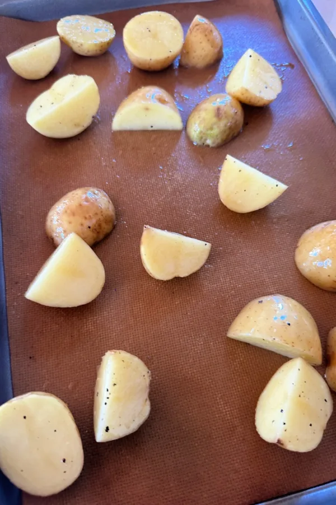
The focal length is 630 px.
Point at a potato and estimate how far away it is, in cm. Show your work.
Position in the image: (279, 328)
Edge pixels: (238, 313), (320, 343)
Size in the image = sqrt((320 - 238)^2 + (343 - 313)^2) = 87 px
True size: about 4.8 cm
Depth = focal length * true size / size in the image = 630 * 4.8 / 87 = 34.8 cm
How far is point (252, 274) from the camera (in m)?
0.388
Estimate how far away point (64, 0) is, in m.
0.513
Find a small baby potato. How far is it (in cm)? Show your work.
Position in the image: (81, 216)
Edge pixels: (45, 226), (113, 207)
Size in the image = sqrt((113 - 45)^2 + (226 - 207)^2) = 71 px
True size: about 4.4 cm
Depth = focal length * true size / size in the image = 630 * 4.4 / 71 = 39.0 cm
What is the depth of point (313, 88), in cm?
47.7
